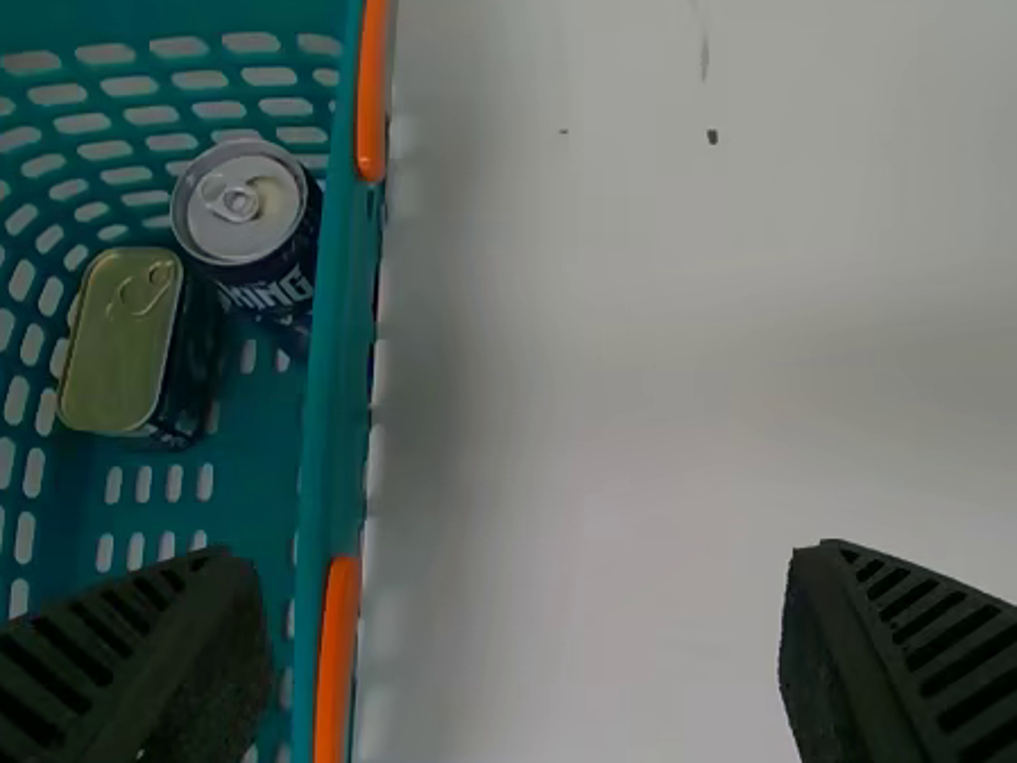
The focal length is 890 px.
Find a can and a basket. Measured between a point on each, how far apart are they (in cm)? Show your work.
Can: pixel (245, 202), depth ≈ 33.6 cm
Basket: pixel (44, 96), depth ≈ 40.2 cm
Difference across the image ≈ 13.9 cm
Depth difference = 40.2 - 33.6 = 6.6 cm
Total distance = √(difference across the image² + depth difference²) = √(13.9² + 6.6²) = 15.4 cm
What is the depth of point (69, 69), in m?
0.39
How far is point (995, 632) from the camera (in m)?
0.09
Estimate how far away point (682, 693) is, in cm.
29.0
